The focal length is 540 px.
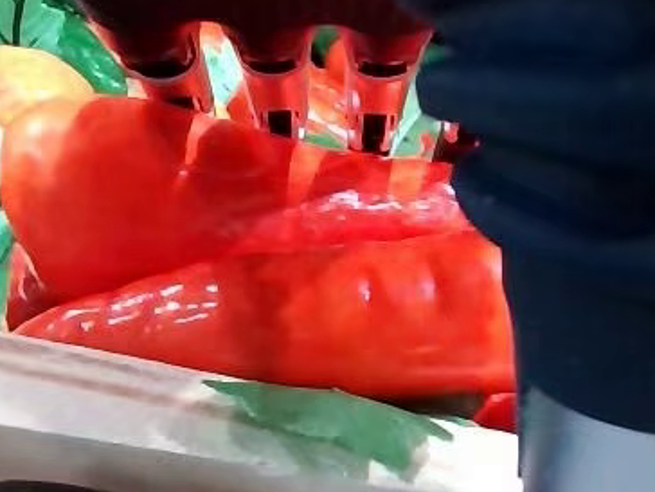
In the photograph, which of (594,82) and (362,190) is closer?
(594,82)

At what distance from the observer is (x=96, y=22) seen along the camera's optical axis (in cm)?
10.1

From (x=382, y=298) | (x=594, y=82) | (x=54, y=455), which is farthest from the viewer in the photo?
(x=382, y=298)

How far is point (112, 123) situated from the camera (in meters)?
0.126

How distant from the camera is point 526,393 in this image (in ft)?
0.237

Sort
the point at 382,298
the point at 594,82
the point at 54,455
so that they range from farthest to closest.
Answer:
the point at 382,298, the point at 54,455, the point at 594,82

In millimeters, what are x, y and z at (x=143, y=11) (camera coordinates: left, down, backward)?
(29, -37, -96)

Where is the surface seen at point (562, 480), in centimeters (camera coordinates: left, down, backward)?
(-3.3, 3.2, -7.0)

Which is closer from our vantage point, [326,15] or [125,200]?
[326,15]

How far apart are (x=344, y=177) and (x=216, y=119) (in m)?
0.032

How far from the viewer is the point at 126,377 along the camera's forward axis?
9.5 centimetres

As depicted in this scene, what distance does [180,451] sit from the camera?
85 millimetres

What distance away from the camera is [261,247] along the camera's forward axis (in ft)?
0.395

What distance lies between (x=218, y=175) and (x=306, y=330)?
4.1cm

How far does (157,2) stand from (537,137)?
65 millimetres

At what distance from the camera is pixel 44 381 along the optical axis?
0.089 metres

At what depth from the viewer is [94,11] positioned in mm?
97

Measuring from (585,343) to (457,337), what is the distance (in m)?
0.050

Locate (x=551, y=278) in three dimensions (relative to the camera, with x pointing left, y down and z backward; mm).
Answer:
(-26, 4, -61)

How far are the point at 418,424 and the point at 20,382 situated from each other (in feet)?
0.233

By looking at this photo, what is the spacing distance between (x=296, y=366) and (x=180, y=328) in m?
0.024

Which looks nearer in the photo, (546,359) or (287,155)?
(546,359)

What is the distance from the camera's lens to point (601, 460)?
0.217 ft
